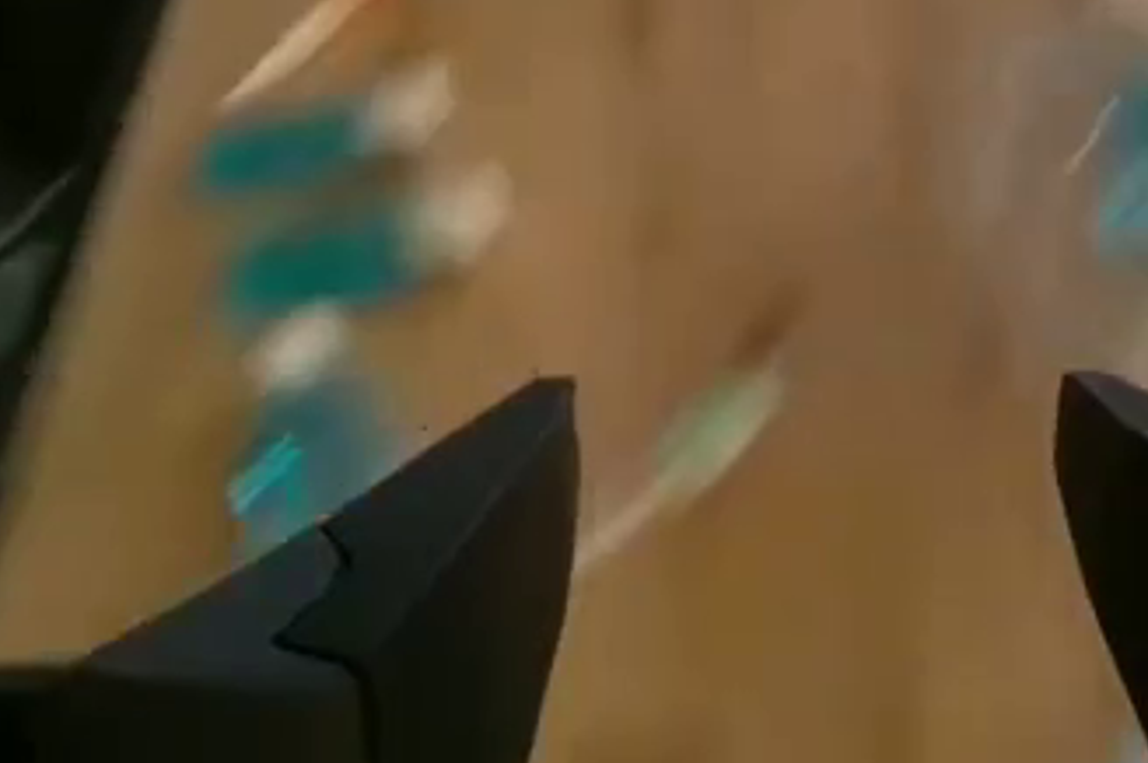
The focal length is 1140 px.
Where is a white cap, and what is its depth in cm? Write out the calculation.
Pixel: (299, 348)
Opposite edges: (253, 372), (344, 326)
Apparent size = √((344 - 253)² + (372 - 326)²) = 102 px
Physical size ≈ 3.3 cm
Depth = focal length × physical size / apparent size = 1140 × 3.3 / 102 = 36.9 cm
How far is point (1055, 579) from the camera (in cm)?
26.9
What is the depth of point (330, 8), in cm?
48.0
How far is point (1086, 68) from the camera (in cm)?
36.3
